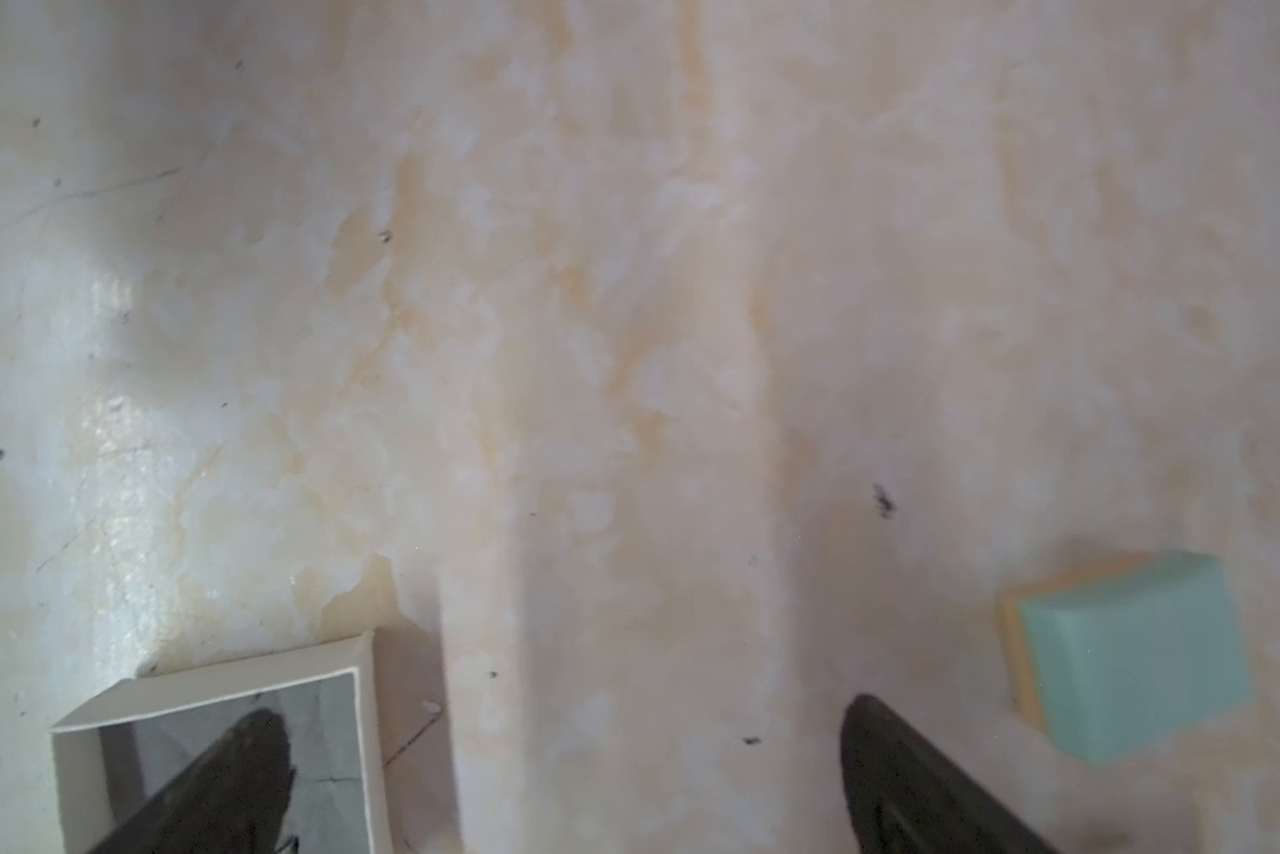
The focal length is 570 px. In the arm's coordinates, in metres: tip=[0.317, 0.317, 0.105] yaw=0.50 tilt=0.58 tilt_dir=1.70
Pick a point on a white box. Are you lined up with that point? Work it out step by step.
White box: pixel (158, 695)
Going straight down, the gripper lands at: (498, 599)
Gap right in the image: about -0.095 m
Gap up in the image: about -0.019 m
Image right, in the arm's axes = (cos(yaw), sin(yaw)) = (cos(0.50), sin(0.50)) = (0.878, 0.479)
Image up, in the arm's axes = (-sin(yaw), cos(yaw)) = (-0.479, 0.878)
Move = gap right * image right + gap up * image up = -0.095 * (0.878, 0.479) + (-0.019) * (-0.479, 0.878) = (-0.074, -0.062) m
New position = tip + move = (0.317, 0.317) + (-0.074, -0.062) = (0.243, 0.255) m
Distance to move = sqrt((-0.074)^2 + (-0.062)^2) = 0.097 m
Lined up (within 0.02 m)? 0.097 >= 0.02, so no
